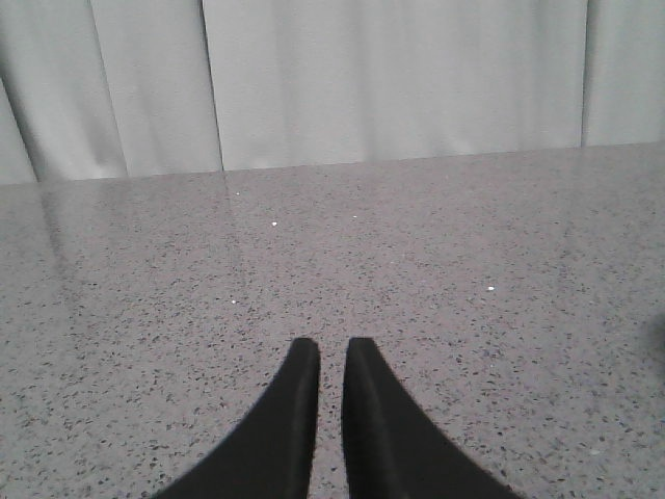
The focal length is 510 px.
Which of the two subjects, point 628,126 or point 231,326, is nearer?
point 231,326

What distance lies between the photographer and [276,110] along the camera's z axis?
0.62 meters

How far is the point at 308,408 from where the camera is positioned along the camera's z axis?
83 mm

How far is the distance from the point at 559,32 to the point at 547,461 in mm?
526

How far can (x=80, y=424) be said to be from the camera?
0.791 feet

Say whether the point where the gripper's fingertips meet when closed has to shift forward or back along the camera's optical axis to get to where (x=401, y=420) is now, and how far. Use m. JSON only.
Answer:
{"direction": "back", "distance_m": 0.037}

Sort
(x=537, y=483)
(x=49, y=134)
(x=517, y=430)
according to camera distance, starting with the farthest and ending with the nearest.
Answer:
(x=49, y=134)
(x=517, y=430)
(x=537, y=483)

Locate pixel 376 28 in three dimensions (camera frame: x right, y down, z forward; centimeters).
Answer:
(5.1, -23.3, 60.0)

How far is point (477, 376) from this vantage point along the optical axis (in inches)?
9.83

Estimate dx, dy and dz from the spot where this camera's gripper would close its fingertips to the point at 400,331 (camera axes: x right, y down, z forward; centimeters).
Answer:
(3.9, 2.5, 17.4)

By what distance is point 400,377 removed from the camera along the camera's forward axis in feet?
0.83

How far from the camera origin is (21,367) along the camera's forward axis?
0.29m

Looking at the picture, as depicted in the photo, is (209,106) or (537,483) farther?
(209,106)

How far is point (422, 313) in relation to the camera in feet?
1.00

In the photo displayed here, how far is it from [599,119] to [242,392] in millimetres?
556

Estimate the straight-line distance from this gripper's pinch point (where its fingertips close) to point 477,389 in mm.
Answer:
149

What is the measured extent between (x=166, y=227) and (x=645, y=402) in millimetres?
394

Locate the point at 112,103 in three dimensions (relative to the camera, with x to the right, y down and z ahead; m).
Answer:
(-0.265, -0.151, 0.620)

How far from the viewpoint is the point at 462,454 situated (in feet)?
0.24

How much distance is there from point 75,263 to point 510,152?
1.600ft

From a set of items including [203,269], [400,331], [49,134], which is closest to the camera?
[400,331]

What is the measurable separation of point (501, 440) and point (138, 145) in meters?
0.56

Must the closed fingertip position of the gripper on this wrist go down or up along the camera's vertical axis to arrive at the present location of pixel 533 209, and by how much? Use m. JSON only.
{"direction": "up", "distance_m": 0.050}

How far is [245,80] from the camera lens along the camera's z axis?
0.61m

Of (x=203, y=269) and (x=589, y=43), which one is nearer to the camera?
(x=203, y=269)

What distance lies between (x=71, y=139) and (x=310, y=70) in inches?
12.37

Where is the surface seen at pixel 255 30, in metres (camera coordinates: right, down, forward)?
(-0.089, -0.224, 0.584)
